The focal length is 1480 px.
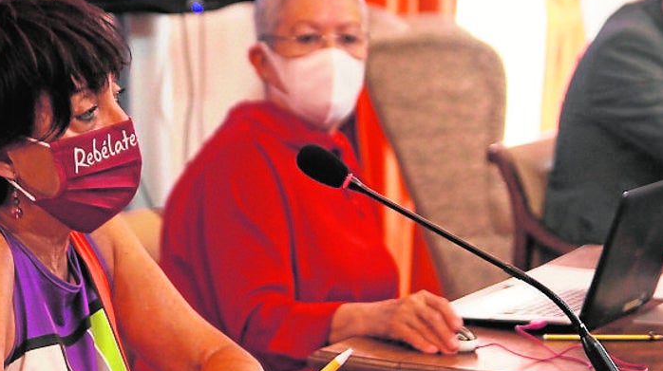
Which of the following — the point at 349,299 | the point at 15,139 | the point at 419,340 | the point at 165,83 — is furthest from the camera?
the point at 165,83

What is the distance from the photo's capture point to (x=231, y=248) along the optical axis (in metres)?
2.66

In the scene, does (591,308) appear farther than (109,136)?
Yes

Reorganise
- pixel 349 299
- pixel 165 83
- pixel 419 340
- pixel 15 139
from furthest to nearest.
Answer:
1. pixel 165 83
2. pixel 349 299
3. pixel 419 340
4. pixel 15 139

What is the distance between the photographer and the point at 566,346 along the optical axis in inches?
88.4

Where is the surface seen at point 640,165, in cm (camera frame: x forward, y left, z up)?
(393, -82, 5)

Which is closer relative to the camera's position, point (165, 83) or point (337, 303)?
point (337, 303)

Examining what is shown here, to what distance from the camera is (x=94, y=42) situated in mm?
1824

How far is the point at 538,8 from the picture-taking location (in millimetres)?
5904

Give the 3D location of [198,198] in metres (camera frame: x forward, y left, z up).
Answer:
(2.74, 0.25, -0.02)

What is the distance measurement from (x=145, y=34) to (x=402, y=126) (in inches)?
31.4

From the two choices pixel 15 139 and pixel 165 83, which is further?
pixel 165 83

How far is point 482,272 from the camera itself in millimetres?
4060

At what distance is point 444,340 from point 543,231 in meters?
1.74

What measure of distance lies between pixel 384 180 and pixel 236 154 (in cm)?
210

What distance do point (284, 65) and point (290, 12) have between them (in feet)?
0.35

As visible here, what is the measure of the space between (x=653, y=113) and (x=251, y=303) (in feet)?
5.31

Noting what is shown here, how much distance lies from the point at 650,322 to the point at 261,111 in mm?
860

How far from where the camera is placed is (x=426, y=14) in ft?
16.1

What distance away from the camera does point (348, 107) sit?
9.68ft

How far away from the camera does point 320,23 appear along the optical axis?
291 centimetres

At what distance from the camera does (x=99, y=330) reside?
1.92 m

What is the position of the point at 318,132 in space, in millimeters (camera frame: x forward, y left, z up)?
(2899, 25, 104)
